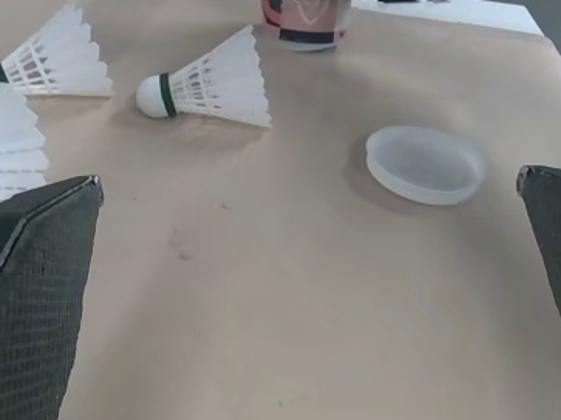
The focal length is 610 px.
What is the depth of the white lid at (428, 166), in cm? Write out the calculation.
True span ≈ 6.8 cm
Edges: (367, 154), (484, 177)
Span in pixels = √((484 − 367)² + (177 − 154)²) = 119 px
Depth = focal length × true span / span in pixels = 610 × 6.8 / 119 = 34.9 cm
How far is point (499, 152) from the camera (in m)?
0.395
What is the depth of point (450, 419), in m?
0.218
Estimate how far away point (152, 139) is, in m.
0.372
